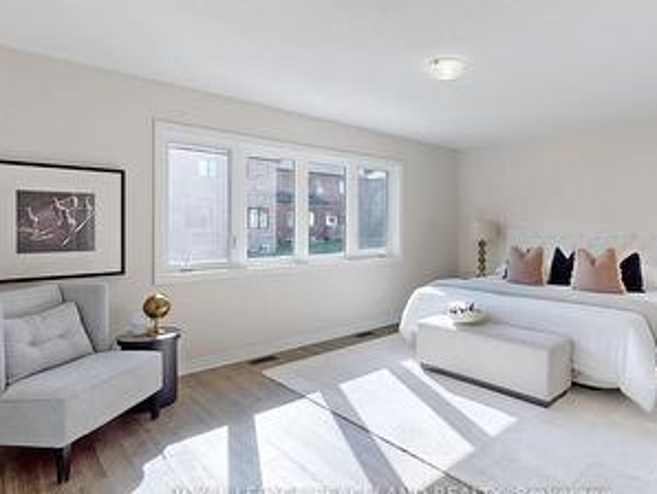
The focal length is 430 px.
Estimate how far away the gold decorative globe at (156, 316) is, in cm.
295.8
